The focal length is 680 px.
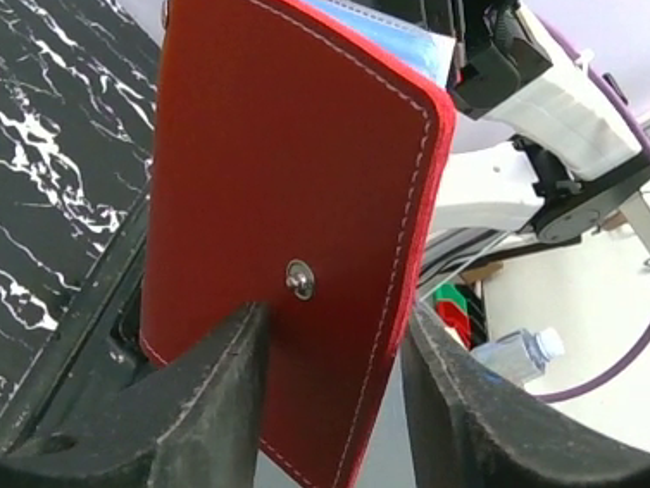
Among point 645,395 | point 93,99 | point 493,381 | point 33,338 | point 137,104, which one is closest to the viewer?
point 493,381

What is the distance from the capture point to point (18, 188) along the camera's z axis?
18.61 inches

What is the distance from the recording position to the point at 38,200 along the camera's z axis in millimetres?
484

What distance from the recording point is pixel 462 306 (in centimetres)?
326.6

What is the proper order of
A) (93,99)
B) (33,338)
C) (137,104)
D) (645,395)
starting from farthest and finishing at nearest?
(645,395) > (137,104) > (93,99) > (33,338)

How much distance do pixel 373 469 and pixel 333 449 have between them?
0.540 meters

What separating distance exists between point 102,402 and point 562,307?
2.774 metres

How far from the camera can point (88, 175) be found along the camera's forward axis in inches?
21.21

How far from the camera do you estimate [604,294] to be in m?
2.860

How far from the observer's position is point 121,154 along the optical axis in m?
0.584

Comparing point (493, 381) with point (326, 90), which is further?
point (326, 90)

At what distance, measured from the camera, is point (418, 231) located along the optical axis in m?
0.119

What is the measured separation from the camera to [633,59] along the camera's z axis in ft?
2.268

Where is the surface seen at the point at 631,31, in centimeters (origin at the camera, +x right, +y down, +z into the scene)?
(31.3, -21.7, 67.6)

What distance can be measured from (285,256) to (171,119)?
0.130 ft

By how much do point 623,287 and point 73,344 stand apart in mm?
2781

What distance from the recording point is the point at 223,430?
9.6 centimetres

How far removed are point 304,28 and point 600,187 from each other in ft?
1.545

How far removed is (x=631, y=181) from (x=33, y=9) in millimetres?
522

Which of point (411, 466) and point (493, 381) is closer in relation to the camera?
point (493, 381)

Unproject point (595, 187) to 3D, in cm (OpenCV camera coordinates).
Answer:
(21.7, -4.6, 53.4)

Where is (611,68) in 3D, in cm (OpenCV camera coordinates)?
(30.2, -18.5, 69.9)
